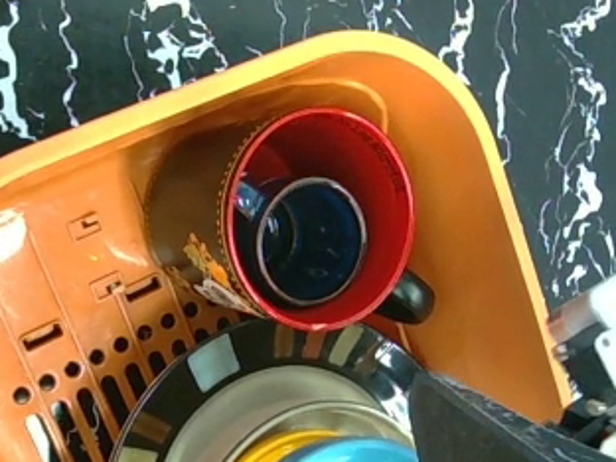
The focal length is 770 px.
Input: How far does the camera sit from pixel (293, 68), in inches?
Output: 12.6
Input: How far does the camera sit from pixel (384, 275), in inches?
Output: 15.4
Input: How far does the camera sit from pixel (105, 121), in inches?
Output: 11.1
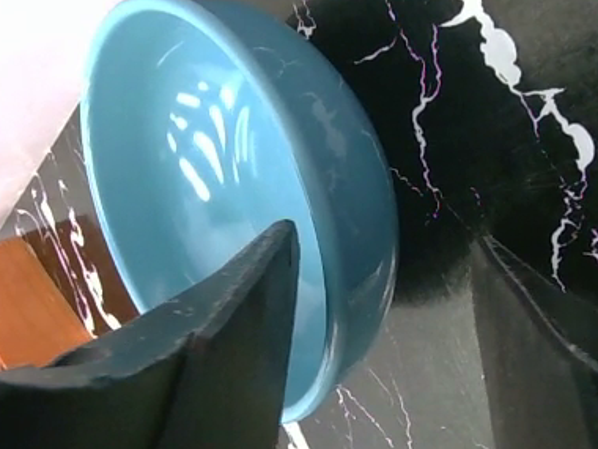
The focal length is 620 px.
Input: How far does the camera sit from pixel (439, 63), in inches?
Output: 5.6
Input: How far does the camera sit from pixel (70, 274), in inches?
Output: 16.4
Input: How far does the camera sit from pixel (430, 413), in inches?
Output: 7.4
